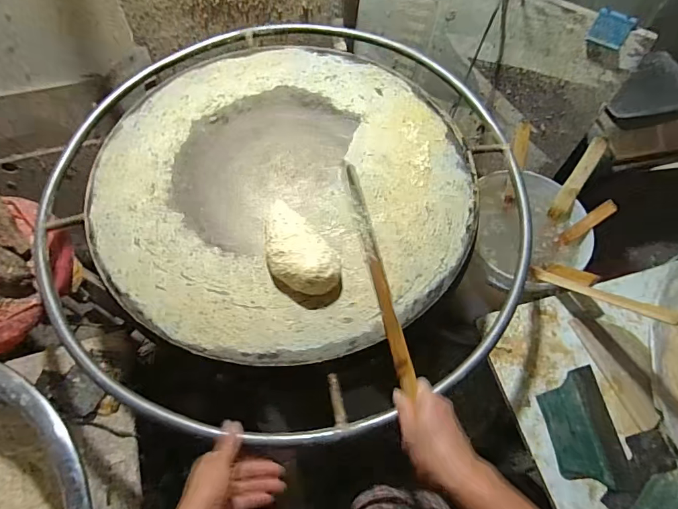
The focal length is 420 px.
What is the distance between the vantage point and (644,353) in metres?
0.759

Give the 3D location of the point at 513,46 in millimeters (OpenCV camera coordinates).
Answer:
(379, -451, 905)

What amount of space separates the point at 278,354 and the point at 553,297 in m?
0.576

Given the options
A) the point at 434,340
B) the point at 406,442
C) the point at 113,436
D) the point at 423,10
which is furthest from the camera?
the point at 434,340

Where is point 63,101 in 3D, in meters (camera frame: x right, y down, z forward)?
(-0.671, -0.372, 1.016)

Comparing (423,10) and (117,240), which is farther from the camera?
(423,10)

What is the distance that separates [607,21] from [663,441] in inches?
30.38

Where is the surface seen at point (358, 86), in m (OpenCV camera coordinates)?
(0.038, -0.324, 0.808)

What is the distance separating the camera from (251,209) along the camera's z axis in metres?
0.671

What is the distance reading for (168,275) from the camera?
614 mm

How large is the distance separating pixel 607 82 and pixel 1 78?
1.319m

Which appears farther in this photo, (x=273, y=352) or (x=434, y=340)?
(x=434, y=340)

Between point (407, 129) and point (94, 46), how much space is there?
0.747m

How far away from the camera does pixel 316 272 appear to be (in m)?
0.570

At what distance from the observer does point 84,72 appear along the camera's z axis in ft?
3.257

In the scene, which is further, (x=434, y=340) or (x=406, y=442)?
(x=434, y=340)

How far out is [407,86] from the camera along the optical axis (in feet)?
2.670

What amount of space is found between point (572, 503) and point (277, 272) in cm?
59.4

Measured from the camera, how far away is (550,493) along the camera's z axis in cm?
67.9

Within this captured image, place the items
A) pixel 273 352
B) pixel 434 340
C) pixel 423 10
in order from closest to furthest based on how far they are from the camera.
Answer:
pixel 273 352, pixel 423 10, pixel 434 340

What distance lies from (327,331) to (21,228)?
0.642 meters

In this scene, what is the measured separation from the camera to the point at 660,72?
4.462ft

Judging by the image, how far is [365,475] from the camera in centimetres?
125.3
